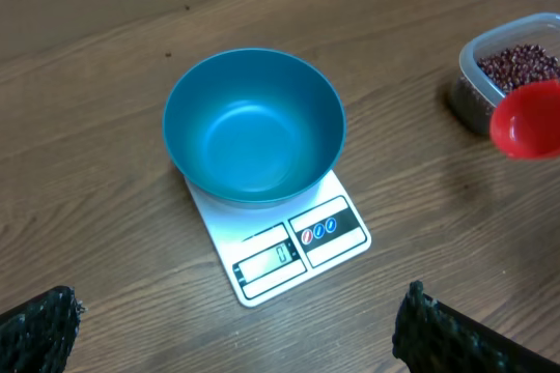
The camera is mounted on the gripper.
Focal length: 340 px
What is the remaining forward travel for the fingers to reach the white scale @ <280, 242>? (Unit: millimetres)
Roughly 214 millimetres.

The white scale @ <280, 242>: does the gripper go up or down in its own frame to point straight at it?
Move down.

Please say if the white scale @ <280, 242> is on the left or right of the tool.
Confirmed: right.

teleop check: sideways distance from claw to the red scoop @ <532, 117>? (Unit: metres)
0.252 metres to the right, roughly.

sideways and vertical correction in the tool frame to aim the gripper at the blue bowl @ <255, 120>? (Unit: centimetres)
It's 1.5 centimetres to the right and 2.8 centimetres down in the gripper's frame.

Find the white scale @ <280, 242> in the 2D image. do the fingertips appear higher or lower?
In the 2D image, the fingertips appear lower than the white scale @ <280, 242>.

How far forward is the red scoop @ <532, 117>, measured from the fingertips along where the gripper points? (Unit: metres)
0.216 metres from the fingertips.

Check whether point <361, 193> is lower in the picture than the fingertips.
No.

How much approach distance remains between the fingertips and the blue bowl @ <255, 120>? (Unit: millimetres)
Still 303 millimetres.

